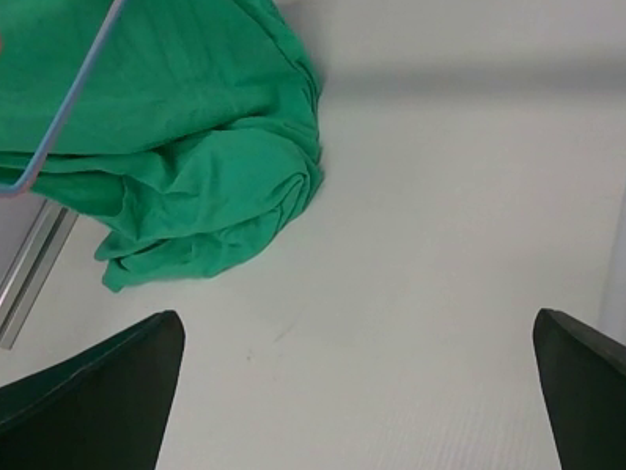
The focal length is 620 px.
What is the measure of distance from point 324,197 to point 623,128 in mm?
273

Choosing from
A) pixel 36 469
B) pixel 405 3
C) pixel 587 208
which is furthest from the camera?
pixel 405 3

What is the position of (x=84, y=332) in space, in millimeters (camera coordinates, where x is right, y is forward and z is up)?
(-265, 731, -114)

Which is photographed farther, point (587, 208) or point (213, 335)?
point (213, 335)

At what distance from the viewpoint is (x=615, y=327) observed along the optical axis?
11.48 inches

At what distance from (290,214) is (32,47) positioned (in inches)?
10.14

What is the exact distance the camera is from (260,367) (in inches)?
21.58

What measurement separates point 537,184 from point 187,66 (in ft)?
1.180

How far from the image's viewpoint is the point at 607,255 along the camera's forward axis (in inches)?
16.26

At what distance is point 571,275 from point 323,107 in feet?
1.107

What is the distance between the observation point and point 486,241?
1.553ft

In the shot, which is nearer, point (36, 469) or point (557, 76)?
point (36, 469)

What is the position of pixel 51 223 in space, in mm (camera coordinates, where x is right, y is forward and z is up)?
(-340, 827, 14)

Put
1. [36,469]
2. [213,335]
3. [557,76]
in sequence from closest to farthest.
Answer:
1. [36,469]
2. [557,76]
3. [213,335]

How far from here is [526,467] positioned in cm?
38.2

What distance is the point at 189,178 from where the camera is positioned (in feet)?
2.027

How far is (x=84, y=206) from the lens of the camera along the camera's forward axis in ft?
1.942

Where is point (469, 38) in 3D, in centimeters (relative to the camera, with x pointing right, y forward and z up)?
(15.1, 58.4, 18.9)

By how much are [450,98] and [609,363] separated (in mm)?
491

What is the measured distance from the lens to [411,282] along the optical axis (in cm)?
49.7

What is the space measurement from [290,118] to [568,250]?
1.086 ft

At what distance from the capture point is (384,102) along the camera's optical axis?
0.611 meters
